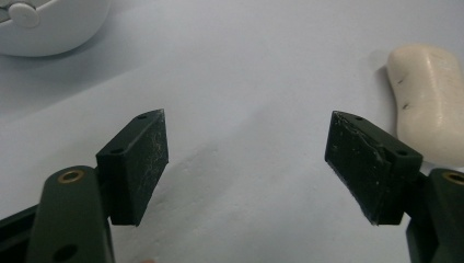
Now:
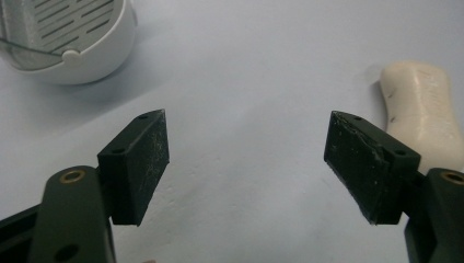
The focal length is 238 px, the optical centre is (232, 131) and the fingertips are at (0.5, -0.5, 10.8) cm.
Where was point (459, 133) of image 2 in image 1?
out of view
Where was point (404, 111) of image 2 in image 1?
[418, 97]
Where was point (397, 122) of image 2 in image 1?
[412, 108]
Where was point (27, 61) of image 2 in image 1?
out of view
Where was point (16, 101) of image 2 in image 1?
out of view
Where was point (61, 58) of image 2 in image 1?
[9, 13]
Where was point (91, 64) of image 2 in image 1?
[53, 28]
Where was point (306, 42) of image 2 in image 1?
[307, 23]
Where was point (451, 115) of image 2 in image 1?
out of view
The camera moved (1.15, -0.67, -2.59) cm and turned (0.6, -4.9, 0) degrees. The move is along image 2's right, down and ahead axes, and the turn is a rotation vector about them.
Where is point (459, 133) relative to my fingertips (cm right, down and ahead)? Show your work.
In image 1: out of view, so can't triangulate
Estimated depth ≈ 15.9 cm
Right of the camera = (x - centre x) · depth / focal length = (459 - 232) · 15.9 / 238 = 15.2 cm
Down from the camera = (y - centre y) · depth / focal length = (133 - 131) · 15.9 / 238 = 0.1 cm
Offset = (right, down, depth) - fingertips = (15.2, 0.1, 15.9) - (0.5, -0.5, 10.8) = (14.7, 0.6, 5.1) cm
Would the fingertips close on that exact spot? no
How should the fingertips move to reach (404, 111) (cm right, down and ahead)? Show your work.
In image 1: (418, 97)
Lens distortion: small
Corrected for the turn = (418, 97) rotated by (-0.6, 4.9, 0) degrees = (453, 97)
Disparity in x = 453 - 404 = 49 px
Pixels from centre = 453 - 232 = 221 px
Depth = (focal length · move right - pixels from centre · move ahead) / disparity = (238 · 1.15 - 221 · (-2.59)) / 49 = (273.7 - (-572.39)) / 49 = 846.09 / 49 = 17.3 cm
Right of the camera ≈ 12.7 cm
Down from the camera ≈ -1.5 cm
Offset = (right, down, depth) - fingertips = (12.7, -1.5, 17.3) - (0.5, -0.5, 10.8) = (12.2, -1.0, 6.5) cm
Would the fingertips close on that exact spot? no
